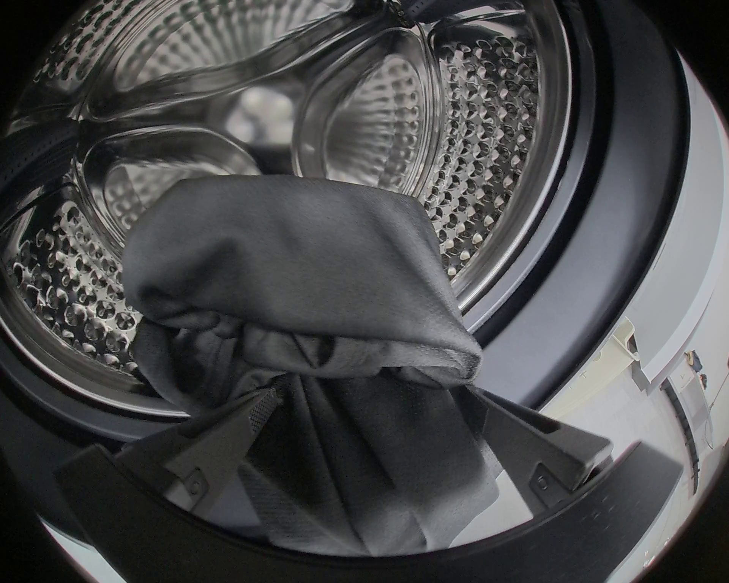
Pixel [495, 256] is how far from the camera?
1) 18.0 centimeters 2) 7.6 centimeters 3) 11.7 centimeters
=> 3
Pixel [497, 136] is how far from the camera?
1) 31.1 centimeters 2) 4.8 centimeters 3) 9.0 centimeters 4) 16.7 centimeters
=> 4
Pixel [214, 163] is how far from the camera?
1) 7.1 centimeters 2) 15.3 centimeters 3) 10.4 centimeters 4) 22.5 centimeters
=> 2
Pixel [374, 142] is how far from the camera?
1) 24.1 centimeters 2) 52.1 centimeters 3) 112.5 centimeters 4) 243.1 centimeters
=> 1
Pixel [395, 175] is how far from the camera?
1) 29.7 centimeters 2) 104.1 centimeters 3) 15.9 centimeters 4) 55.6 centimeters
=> 1
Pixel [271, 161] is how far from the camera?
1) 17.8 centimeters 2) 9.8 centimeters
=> 1
